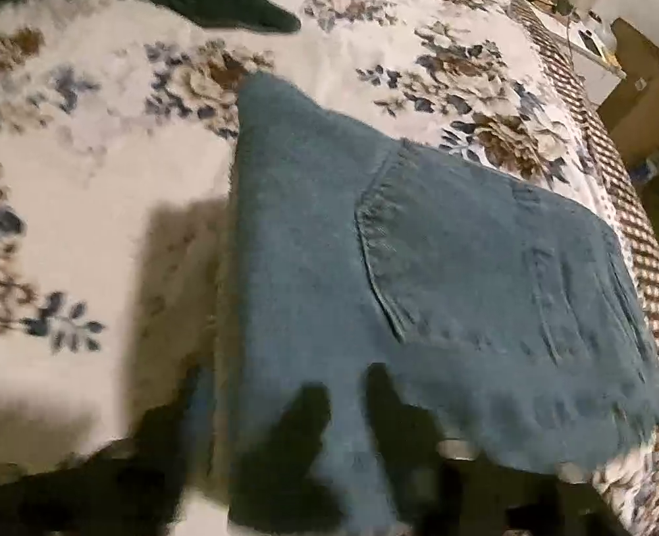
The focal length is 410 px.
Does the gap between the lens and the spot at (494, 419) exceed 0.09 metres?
yes
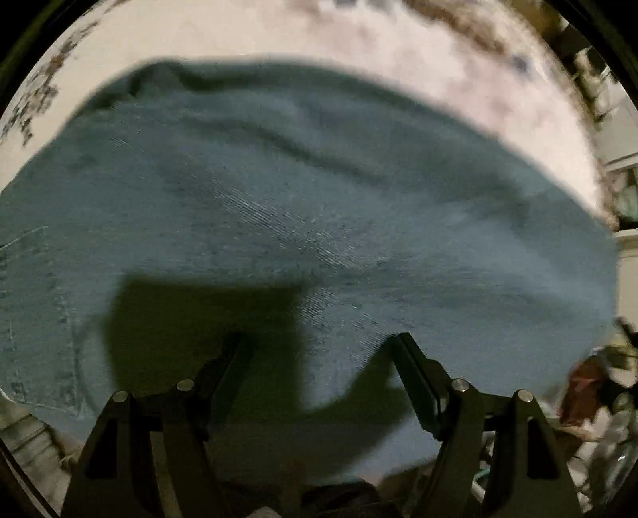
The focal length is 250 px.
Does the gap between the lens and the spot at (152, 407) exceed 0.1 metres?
no
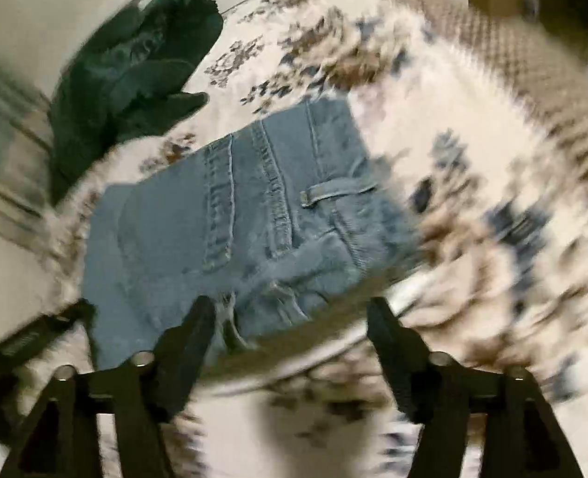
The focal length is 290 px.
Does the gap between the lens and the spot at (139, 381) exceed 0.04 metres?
yes
